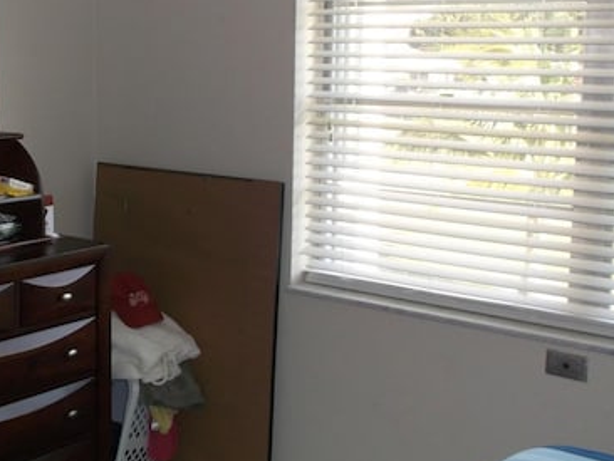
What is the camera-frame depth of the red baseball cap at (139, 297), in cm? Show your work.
Edges: (132, 274), (132, 328)
Actual span across the line of sight ≈ 18.7 cm
Span in pixels = 328 − 274 = 54 px
Focal length ≈ 970 px
Depth = focal length × actual span ÷ span in pixels = 970 × 18.7 ÷ 54 = 335.9 cm
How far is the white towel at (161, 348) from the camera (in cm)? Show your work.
Edges: (111, 348), (200, 349)
Actual span across the line of sight ≈ 29.6 cm
Span in pixels = √((200 − 111)² + (349 − 348)²) = 89 px
Depth = focal length × actual span ÷ span in pixels = 970 × 29.6 ÷ 89 = 322.6 cm
